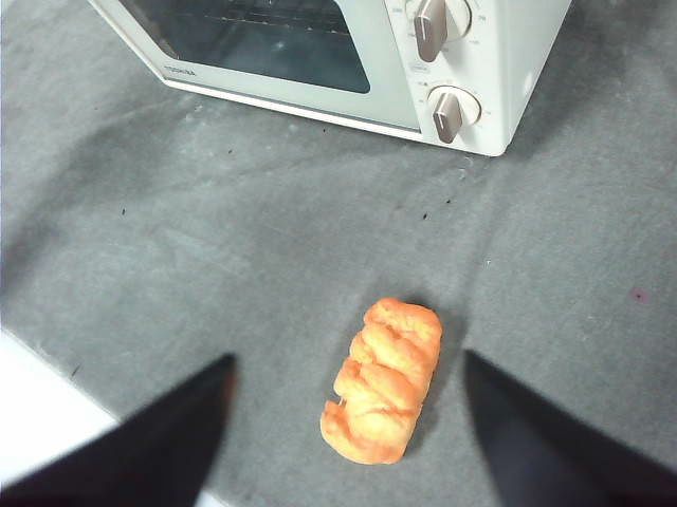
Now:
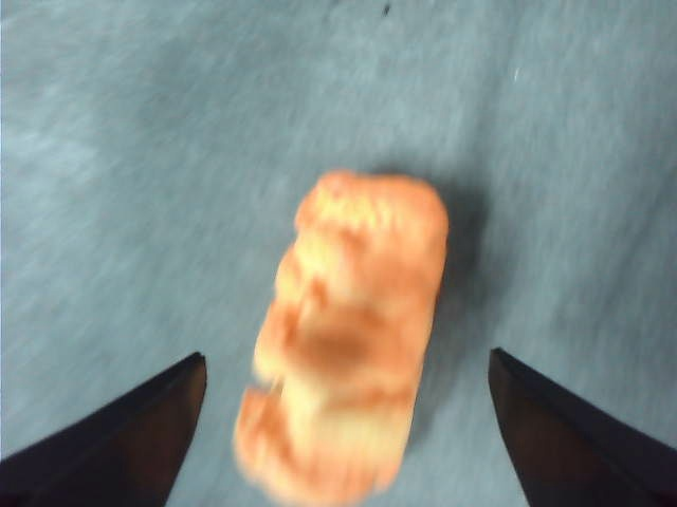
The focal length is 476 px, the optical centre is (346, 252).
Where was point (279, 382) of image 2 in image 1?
[344, 400]
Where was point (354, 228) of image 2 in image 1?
[394, 327]
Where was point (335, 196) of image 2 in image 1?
[386, 309]
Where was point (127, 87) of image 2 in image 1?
[275, 231]
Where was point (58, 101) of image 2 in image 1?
[233, 232]
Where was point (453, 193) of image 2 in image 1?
[447, 318]
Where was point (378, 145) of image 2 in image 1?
[411, 285]
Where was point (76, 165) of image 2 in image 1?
[238, 270]
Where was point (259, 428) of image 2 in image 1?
[333, 420]
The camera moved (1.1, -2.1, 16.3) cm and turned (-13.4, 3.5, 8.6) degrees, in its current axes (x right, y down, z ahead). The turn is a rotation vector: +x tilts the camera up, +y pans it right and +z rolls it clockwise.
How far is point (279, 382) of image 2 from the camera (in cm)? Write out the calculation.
Same point in image 1: (344, 400)
Lens distortion: small
With the camera's turn undone = (344, 400) rotated by (13.4, -3.5, -8.6) degrees = (329, 286)
Parallax in y = 286 - 382 = -96 px
Pixels from centre = 286 - 252 = 34 px
Depth = (focal length × move down - pixels from centre × move ahead) / parallax = (476 × (-2.1) - 34 × 16.3) / (-96) = (-999.6 - 554.2) / (-96) = -1553.8 / (-96) = 16.2 cm
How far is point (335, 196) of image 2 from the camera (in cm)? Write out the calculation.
Same point in image 1: (386, 309)
Lens distortion: small
With the camera's turn undone = (386, 309) rotated by (13.4, -3.5, -8.6) degrees = (357, 193)
Parallax in x = 357 - 335 = 22 px
Pixels from centre = 357 - 346 = 11 px
Depth = (focal length × move right - pixels from centre × move ahead) / parallax = (476 × 1.1 - 11 × 16.3) / 22 = (523.6 - 179.3) / 22 = 344.3 / 22 = 15.7 cm
